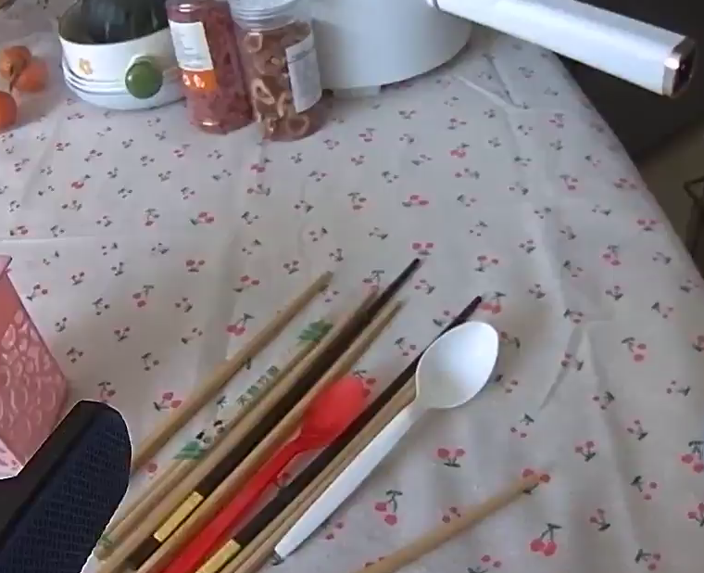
For point [520, 432] and point [538, 182], whose distance to the camera is larger? Answer: point [538, 182]
Between point [520, 432] and point [538, 182], what's the distance, in millimeters? Answer: 206 millimetres
How far off is point [281, 346] from whoever took this picture, in millimeters? Answer: 400 millimetres
what depth is point [311, 505] at
(Unit: millimeters) Answer: 322 millimetres
Tell me the distance from the camera to point [419, 532]. (Unit: millimeters) Answer: 308 millimetres
